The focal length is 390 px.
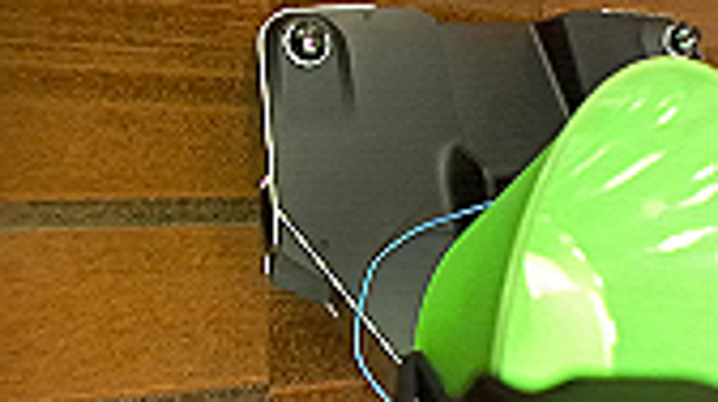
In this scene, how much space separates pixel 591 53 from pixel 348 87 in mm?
352

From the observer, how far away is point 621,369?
17.0cm

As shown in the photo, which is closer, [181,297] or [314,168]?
[314,168]

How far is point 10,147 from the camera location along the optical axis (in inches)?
26.28

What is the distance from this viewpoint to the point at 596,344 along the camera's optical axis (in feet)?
0.57

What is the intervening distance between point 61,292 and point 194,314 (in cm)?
22.2

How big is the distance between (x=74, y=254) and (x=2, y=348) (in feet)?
0.60

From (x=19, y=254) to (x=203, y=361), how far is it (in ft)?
1.18

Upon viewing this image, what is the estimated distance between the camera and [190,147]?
71.6 centimetres

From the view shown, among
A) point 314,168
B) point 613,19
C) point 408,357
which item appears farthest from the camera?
point 613,19

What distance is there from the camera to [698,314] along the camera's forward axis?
16.3 centimetres

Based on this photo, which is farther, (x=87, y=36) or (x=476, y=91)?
(x=87, y=36)

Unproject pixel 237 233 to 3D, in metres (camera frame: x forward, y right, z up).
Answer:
(0.715, -0.224, -0.059)

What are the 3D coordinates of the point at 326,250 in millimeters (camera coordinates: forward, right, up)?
(393, -32, -50)

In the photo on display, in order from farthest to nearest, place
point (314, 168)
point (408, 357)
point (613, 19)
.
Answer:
point (613, 19) > point (314, 168) > point (408, 357)

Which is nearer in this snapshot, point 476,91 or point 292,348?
point 476,91

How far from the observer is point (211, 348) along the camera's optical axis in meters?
0.69

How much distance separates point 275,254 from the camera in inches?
16.24

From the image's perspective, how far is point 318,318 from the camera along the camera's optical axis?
0.72 m

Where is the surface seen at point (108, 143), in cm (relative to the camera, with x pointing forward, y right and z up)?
(69.4, -44.7, 10.4)

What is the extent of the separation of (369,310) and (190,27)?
0.63 m

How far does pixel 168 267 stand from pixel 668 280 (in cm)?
71.1

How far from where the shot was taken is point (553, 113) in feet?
1.77
